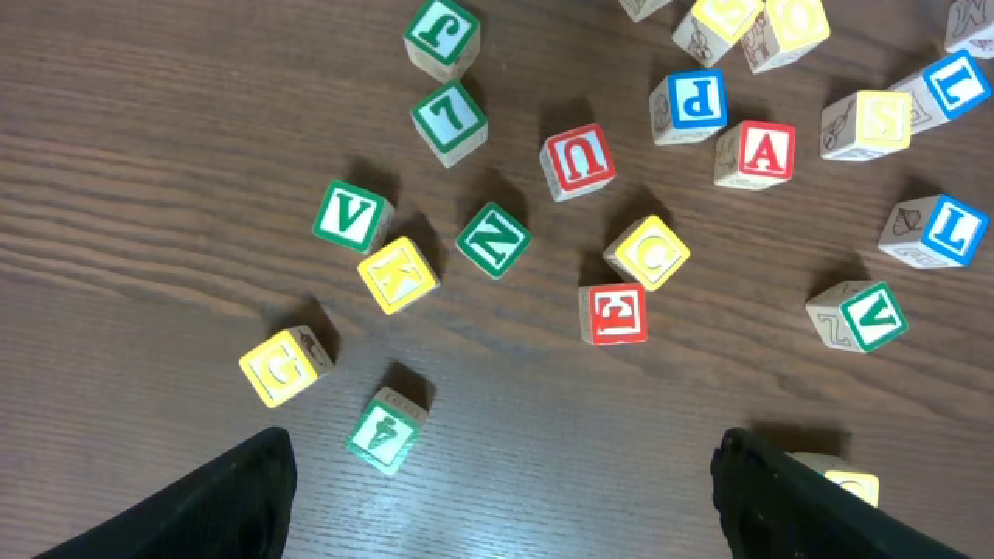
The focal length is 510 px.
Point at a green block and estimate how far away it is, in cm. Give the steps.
Location: (494, 238)
Edge pixels: (474, 263), (513, 217)
Size in pixels = √((513 - 474)² + (263 - 217)²) = 60 px
Real size ≈ 3.1 cm
Distance = focal length · real size / size in pixels = 510 · 3.1 / 60 = 26.4 cm
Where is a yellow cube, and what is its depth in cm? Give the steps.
Location: (398, 277)
Edge pixels: (371, 292), (423, 259)
Size in pixels = √((423 - 371)² + (292 - 259)²) = 62 px
Real size ≈ 3.1 cm
Distance = focal length · real size / size in pixels = 510 · 3.1 / 62 = 25.5 cm
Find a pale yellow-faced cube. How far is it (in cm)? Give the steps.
Location: (646, 255)
Edge pixels: (625, 231), (670, 276)
Size in pixels = √((670 - 625)² + (276 - 231)²) = 64 px
Real size ≈ 3.3 cm
Distance = focal length · real size / size in pixels = 510 · 3.3 / 64 = 26.3 cm
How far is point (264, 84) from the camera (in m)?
0.285
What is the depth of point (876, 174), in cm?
29.8
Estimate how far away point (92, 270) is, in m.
0.280
